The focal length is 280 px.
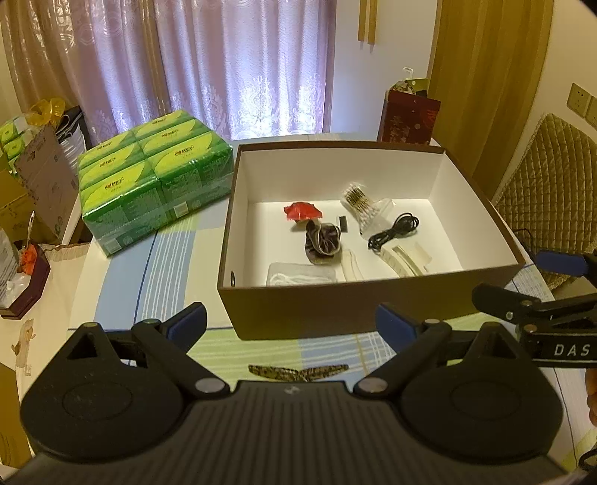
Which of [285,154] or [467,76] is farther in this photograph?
[467,76]

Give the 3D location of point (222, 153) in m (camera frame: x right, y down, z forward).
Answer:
(-0.117, -0.134, 0.417)

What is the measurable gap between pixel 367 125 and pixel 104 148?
93.8 cm

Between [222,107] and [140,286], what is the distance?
1.164 meters

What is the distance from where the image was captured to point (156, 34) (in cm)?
85.4

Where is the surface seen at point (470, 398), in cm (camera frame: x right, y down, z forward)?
(4.2, 3.9, 4.9)

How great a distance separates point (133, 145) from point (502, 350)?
55.5cm

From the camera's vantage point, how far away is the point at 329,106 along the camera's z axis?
4.591 feet

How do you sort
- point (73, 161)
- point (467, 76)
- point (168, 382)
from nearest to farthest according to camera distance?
point (168, 382) < point (467, 76) < point (73, 161)

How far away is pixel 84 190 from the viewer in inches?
13.58

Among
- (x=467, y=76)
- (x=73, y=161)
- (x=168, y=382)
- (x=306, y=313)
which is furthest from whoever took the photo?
(x=73, y=161)

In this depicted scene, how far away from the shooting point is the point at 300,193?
457 mm

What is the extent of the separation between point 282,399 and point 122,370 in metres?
0.044

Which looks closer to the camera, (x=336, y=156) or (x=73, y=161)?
(x=336, y=156)

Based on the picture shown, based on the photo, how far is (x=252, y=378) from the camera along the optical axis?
0.922 feet

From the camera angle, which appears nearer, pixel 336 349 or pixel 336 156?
pixel 336 349

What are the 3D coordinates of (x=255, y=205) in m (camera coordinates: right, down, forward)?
(-0.069, -0.054, 0.459)

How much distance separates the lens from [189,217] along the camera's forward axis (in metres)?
0.446

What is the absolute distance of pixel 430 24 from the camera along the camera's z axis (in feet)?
1.584

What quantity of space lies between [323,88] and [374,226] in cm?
119.5

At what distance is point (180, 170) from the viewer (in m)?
0.386

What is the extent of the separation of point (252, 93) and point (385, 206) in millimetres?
1137

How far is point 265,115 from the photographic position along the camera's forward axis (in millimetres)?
1352
